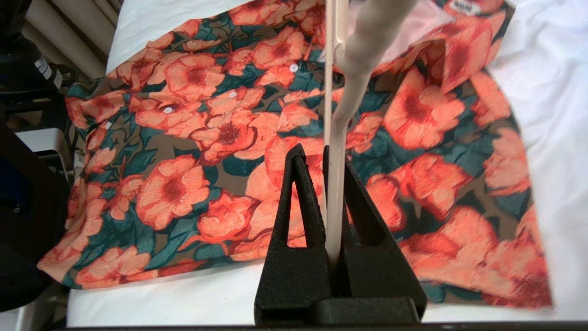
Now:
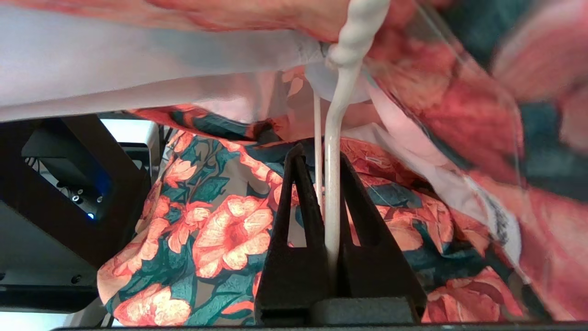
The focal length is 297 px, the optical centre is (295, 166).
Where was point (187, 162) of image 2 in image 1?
[106, 149]
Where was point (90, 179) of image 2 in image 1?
[2, 186]
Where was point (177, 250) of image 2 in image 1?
[121, 217]
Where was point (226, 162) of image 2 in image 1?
[151, 137]
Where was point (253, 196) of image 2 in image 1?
[181, 156]
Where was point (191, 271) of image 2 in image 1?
[141, 227]
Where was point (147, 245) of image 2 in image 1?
[90, 222]
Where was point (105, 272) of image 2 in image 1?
[48, 261]
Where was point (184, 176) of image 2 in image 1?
[107, 160]
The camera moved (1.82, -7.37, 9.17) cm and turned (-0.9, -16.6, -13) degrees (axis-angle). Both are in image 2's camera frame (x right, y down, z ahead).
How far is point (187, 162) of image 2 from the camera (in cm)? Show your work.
Same point in image 1: (106, 149)
Lens distortion: small
With the camera's turn undone = (106, 149) rotated by (0.9, 16.6, 13) degrees = (217, 119)
Parallax in y = 119 - 162 = -43 px
Pixels from centre = 119 - 166 = -47 px
Depth = (focal length × move down - pixels from centre × move ahead) / parallax = (297 × (-7.37) - (-47) × 9.17) / (-43) = (-2188.89 - (-430.99)) / (-43) = -1757.9 / (-43) = 40.9 cm
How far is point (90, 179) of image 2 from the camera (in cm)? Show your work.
Same point in image 1: (2, 186)
Lens distortion: small
With the camera's turn undone = (2, 186) rotated by (0.9, 16.6, 13) degrees = (139, 133)
Parallax in x = 139 - 90 = 49 px
Pixels from centre = 139 - 295 = -156 px
Depth = (focal length × move right - pixels from centre × move ahead) / parallax = (297 × 1.82 - (-156) × 9.17) / 49 = (540.54 - (-1430.52)) / 49 = 1971.06 / 49 = 40.2 cm
